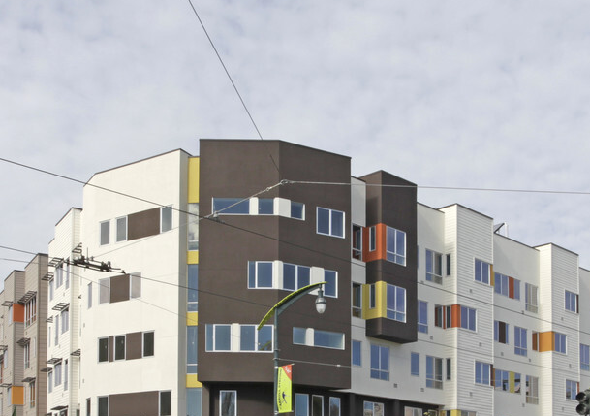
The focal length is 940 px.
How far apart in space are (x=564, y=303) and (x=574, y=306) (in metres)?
1.41

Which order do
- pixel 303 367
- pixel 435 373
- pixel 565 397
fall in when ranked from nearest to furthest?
pixel 303 367 → pixel 435 373 → pixel 565 397

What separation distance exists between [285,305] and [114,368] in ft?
37.1

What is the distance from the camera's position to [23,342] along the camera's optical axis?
2561 inches

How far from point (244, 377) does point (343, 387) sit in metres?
5.07

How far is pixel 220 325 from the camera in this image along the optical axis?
42.2m

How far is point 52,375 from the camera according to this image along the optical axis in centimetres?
5592

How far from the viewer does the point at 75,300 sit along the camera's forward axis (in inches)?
2090

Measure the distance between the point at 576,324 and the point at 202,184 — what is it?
33.1 metres

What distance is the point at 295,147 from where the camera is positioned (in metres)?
44.6

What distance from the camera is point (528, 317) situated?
6103 centimetres

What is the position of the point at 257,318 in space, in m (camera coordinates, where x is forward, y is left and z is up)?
(42.36, 1.72, -5.04)

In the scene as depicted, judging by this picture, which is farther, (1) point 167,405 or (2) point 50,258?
(2) point 50,258

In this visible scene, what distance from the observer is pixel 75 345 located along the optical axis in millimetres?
51808

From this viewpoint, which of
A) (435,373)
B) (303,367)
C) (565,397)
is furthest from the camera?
(565,397)

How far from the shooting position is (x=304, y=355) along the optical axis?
139 ft

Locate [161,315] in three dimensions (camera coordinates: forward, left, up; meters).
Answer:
(44.03, 6.30, -5.09)

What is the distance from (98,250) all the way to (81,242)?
12.0ft

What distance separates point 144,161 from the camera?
46.5 metres

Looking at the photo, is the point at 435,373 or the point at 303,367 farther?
the point at 435,373

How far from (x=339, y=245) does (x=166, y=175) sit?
8990 mm

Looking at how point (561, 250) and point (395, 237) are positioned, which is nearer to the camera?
point (395, 237)

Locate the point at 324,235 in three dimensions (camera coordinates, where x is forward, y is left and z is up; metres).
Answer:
(44.44, -1.38, -1.31)
